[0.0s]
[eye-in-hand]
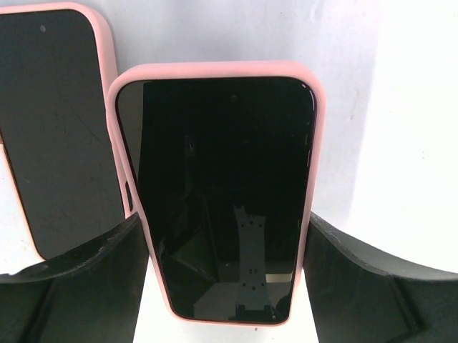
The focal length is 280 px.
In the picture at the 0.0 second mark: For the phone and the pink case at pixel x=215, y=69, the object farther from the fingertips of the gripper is the pink case.
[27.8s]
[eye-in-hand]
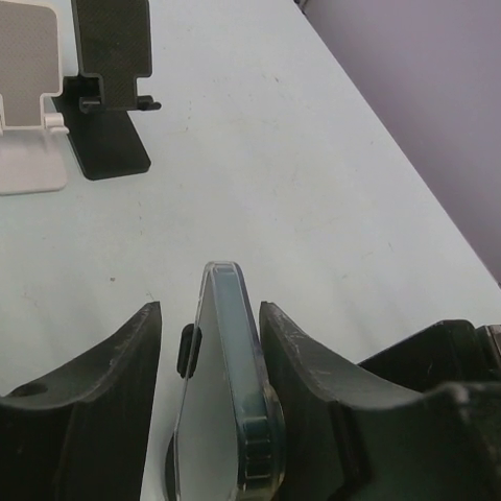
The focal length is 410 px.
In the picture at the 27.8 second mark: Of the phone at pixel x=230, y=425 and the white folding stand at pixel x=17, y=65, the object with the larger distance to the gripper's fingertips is the white folding stand.
